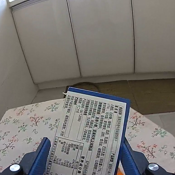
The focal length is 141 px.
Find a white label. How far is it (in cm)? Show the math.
Position in the image: (86, 144)
Edge pixels: (55, 135), (118, 150)
Size in pixels = √((118 - 55)² + (150 - 135)²) = 65 px
True size ≈ 5.3 cm
Distance from the camera = focal length × true size / size in pixels = 141 × 5.3 / 65 = 11.5 cm
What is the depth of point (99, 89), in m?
1.044
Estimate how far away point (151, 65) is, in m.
0.952
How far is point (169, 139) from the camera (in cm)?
33.3
